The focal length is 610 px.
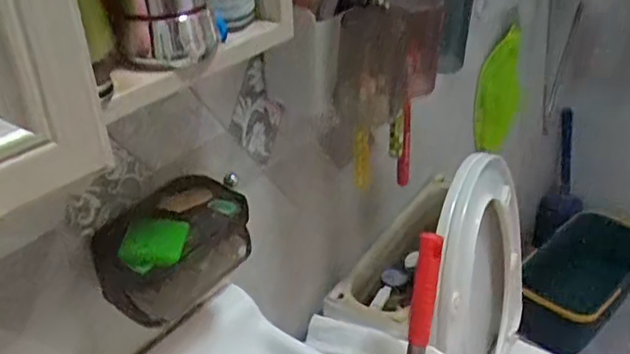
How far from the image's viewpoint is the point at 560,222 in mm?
2125

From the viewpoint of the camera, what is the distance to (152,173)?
0.576 metres

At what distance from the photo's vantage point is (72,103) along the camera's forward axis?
0.989 ft

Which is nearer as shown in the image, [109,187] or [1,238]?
[1,238]

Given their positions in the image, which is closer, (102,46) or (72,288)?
(102,46)

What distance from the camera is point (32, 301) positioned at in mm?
509

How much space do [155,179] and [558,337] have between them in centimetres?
151.8

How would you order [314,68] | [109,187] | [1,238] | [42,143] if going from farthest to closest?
[314,68], [109,187], [1,238], [42,143]

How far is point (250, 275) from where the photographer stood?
81.4cm

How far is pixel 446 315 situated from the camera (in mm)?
800

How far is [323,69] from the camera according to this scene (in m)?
0.634

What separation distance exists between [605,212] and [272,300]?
161.4 cm

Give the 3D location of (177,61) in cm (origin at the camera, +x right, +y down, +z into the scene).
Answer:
(-9.1, -7.6, 40.4)

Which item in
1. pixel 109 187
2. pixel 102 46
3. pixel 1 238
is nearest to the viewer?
pixel 102 46

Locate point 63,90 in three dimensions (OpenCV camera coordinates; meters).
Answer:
(-0.122, -0.042, 0.297)

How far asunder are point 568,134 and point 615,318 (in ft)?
1.850

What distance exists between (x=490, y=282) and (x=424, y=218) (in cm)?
17.1

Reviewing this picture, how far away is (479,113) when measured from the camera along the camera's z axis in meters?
1.346

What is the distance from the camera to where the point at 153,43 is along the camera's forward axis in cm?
39.6

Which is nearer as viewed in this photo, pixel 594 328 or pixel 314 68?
pixel 314 68

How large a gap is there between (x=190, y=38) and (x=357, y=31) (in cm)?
29.3

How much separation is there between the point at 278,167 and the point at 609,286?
203.1cm

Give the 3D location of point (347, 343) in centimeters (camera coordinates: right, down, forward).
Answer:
(4.5, 22.9, 84.3)
